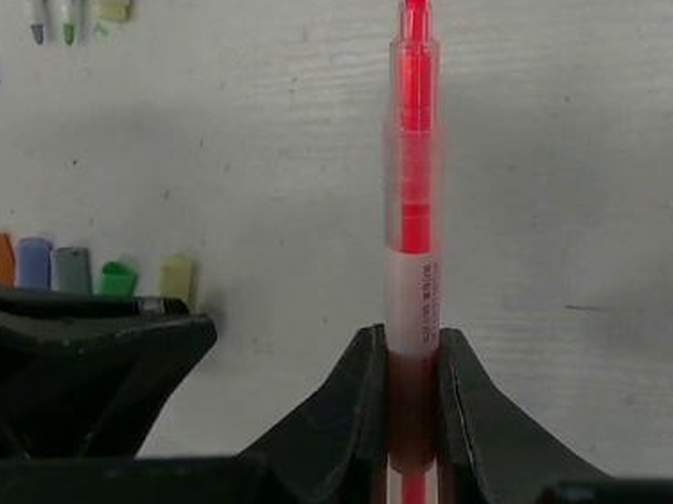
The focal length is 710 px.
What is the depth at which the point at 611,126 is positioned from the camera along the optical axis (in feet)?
0.611

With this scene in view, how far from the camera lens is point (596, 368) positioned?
0.200m

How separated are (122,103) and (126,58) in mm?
17

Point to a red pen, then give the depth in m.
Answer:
(411,201), 0.112 m

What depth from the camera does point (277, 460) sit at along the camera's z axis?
0.268 feet

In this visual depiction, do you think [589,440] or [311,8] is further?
[311,8]

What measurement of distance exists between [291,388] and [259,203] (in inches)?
2.66

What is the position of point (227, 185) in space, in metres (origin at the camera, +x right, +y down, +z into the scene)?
(-0.039, -0.024, 0.260)

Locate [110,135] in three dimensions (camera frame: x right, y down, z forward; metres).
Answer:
(-0.088, -0.046, 0.286)

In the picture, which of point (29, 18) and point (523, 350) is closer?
point (523, 350)

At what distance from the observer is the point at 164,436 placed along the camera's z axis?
300mm

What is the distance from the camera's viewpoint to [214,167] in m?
0.261

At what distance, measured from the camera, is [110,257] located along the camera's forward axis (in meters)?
0.298

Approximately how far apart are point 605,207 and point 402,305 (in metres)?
0.098

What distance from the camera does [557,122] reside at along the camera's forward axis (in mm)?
194

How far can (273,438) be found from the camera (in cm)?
9.1

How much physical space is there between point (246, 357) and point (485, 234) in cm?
10.7

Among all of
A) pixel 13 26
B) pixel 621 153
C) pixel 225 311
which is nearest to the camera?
pixel 621 153
